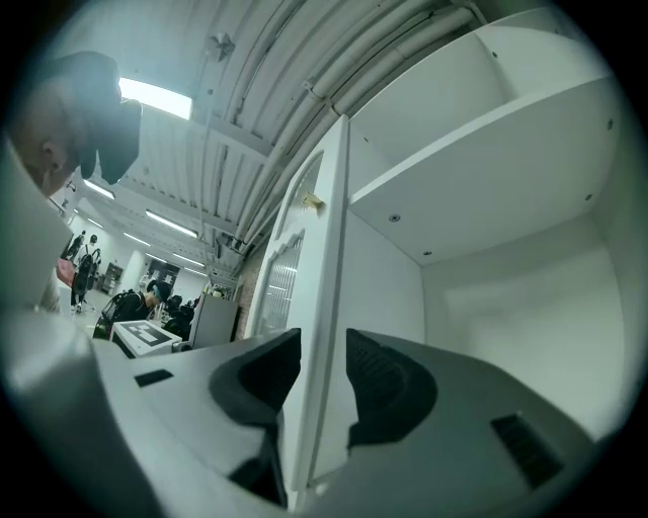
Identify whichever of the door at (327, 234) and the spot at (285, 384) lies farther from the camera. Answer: The door at (327, 234).
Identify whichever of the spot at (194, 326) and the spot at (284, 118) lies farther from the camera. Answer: The spot at (194, 326).
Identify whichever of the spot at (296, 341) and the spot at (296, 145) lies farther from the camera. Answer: The spot at (296, 145).
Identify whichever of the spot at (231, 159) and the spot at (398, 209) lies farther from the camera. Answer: The spot at (231, 159).
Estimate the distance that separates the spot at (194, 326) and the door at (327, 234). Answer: 233.6 centimetres.
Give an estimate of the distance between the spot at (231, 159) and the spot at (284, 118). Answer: 80.2 centimetres.
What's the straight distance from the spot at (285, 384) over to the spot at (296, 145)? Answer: 163.3 centimetres.
